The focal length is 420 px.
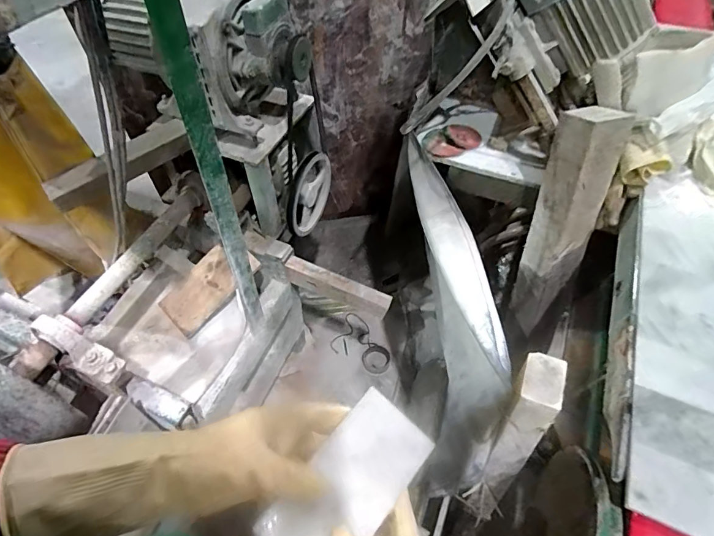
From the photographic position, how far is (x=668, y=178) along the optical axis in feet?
2.575

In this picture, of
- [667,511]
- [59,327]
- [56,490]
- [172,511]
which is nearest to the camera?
[56,490]

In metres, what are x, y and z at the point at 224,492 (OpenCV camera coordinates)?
(-0.107, 0.179, 0.325)

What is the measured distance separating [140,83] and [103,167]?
1.226 feet

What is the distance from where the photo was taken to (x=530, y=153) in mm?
929

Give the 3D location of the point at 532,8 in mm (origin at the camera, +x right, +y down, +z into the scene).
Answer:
(299, -445, 738)

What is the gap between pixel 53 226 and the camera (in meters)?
0.900

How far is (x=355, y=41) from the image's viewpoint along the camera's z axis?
44.04 inches

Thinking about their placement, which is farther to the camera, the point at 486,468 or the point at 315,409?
the point at 486,468

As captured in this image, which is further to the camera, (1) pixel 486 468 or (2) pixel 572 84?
(2) pixel 572 84

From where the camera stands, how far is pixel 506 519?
1.051 m

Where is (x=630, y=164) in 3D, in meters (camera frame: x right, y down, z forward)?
(0.456, -0.173, 0.734)

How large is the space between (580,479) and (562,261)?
39.2cm

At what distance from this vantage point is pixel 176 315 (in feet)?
3.180

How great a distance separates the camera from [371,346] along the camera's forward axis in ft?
4.603

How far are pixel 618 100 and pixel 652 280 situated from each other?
0.325 metres

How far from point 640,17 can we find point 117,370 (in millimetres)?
1063

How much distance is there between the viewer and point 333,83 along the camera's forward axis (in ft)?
3.944

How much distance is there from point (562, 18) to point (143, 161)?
2.623 ft

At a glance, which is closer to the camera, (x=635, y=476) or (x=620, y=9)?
(x=635, y=476)

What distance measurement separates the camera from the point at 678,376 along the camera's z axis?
56.3 centimetres

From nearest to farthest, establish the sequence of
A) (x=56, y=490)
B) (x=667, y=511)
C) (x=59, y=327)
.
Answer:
(x=56, y=490) → (x=667, y=511) → (x=59, y=327)

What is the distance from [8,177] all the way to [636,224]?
114.3 cm
